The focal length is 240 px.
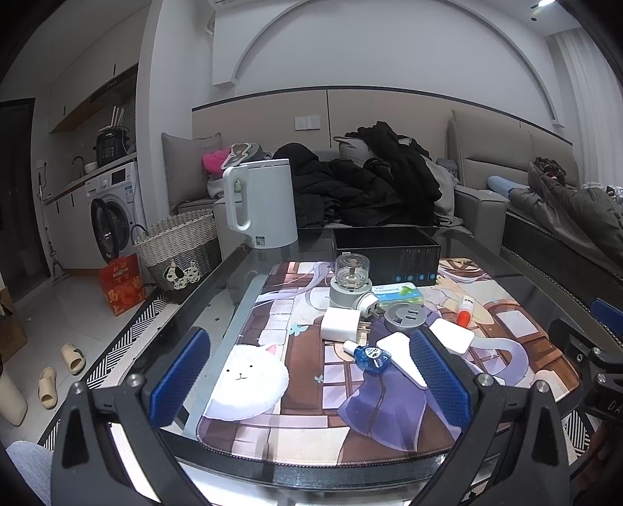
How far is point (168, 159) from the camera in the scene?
1.206 metres

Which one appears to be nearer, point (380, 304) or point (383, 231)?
point (380, 304)

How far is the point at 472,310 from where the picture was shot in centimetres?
27.4

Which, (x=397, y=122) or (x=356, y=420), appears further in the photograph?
(x=397, y=122)

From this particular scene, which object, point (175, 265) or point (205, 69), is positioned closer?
point (175, 265)

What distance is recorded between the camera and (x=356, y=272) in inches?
11.46

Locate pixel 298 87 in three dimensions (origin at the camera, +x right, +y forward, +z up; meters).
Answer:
(-0.080, 1.350, 1.186)

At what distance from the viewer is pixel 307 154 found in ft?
4.015

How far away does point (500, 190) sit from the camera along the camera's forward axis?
3.636ft

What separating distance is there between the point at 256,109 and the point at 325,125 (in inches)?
19.70

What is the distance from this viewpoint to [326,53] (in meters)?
1.241

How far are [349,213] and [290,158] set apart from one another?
46.1cm

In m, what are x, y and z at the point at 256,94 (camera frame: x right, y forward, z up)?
(-0.380, 1.378, 1.165)

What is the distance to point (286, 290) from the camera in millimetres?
393

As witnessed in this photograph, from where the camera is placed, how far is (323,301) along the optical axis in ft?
1.169

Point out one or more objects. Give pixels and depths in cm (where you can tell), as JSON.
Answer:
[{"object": "white charger cube", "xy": [340, 324], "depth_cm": 26.3}, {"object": "grey round USB hub", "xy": [407, 317], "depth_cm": 27.5}, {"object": "wicker basket", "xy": [179, 253], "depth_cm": 103.5}, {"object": "glass table", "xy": [218, 295]}, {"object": "blue correction tape", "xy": [371, 357], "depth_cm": 22.0}, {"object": "open black box", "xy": [385, 253], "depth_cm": 35.1}]

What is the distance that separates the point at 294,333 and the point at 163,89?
167.4 cm

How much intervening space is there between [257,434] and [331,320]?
152 mm
